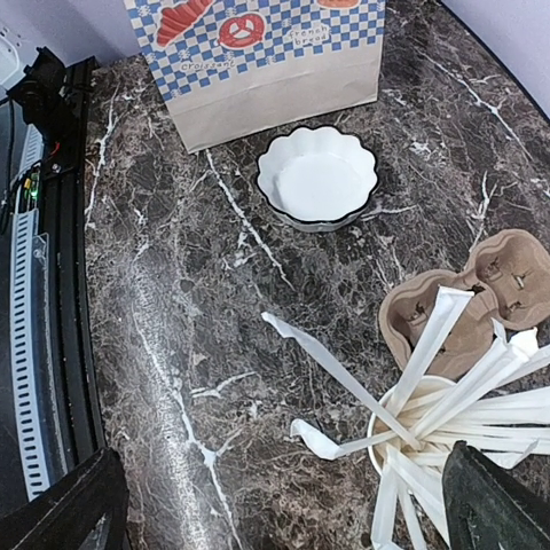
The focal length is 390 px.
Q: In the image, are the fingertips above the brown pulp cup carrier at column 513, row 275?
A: No.
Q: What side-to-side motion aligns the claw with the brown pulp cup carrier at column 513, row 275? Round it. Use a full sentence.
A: The off-center distance of the brown pulp cup carrier at column 513, row 275 from the gripper centerline is 26 cm to the right.
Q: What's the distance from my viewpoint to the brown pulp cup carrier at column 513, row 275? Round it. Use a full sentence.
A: Judging by eye, the brown pulp cup carrier at column 513, row 275 is 40 cm from the camera.
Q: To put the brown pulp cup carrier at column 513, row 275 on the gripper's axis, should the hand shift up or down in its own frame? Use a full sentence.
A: For pointing at the brown pulp cup carrier at column 513, row 275, the required vertical shift in the gripper frame is down.
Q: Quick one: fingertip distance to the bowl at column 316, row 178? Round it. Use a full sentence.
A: Measured at the fingertips, my distance to the bowl at column 316, row 178 is 41 cm.
